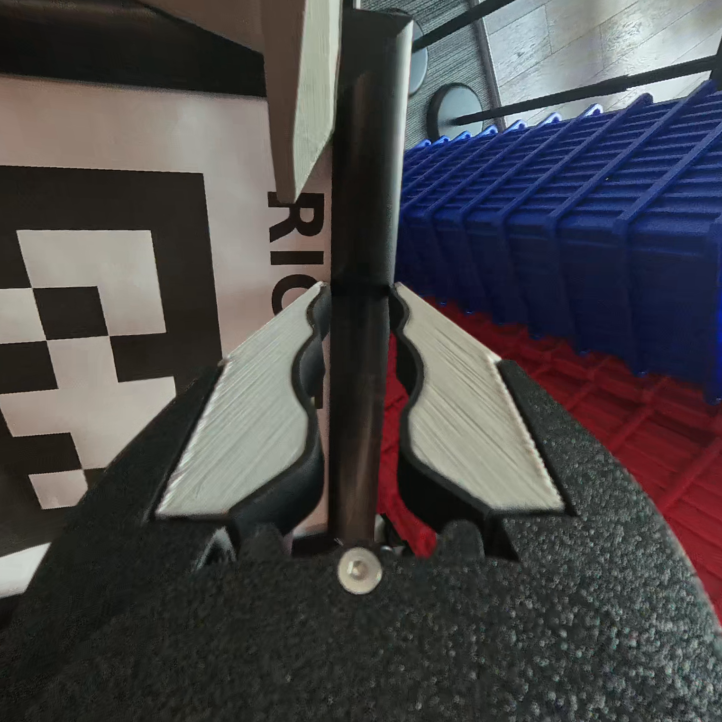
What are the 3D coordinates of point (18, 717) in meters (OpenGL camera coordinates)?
(-0.038, -0.039, -0.046)

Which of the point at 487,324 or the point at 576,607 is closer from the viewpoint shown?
the point at 576,607

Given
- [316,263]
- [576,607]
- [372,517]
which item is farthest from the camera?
[372,517]

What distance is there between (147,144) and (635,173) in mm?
624

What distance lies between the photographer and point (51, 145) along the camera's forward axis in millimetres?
105

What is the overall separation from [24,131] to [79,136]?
0.52 inches

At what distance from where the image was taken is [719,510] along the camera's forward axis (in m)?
0.490

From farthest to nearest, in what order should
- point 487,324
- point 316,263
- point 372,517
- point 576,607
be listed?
point 487,324 > point 372,517 > point 316,263 > point 576,607

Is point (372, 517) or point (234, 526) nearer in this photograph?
point (234, 526)

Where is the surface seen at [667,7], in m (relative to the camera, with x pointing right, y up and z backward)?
(1.372, 1.591, -1.566)

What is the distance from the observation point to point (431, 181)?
862 mm

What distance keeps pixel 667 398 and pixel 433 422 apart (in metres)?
0.710

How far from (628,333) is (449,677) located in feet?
2.038

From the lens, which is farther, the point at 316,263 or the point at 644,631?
the point at 316,263

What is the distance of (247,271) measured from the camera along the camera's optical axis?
13.5cm

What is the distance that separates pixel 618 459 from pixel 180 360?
0.647 metres

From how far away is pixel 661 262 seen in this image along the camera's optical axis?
0.431 m

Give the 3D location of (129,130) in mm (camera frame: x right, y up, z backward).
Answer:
(-69, 69, -108)

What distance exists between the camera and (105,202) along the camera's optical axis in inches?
4.53

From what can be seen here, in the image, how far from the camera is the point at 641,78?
2.588 ft

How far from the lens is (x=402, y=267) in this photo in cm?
97.9

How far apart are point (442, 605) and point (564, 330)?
2.282 ft

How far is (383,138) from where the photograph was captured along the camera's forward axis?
115 millimetres
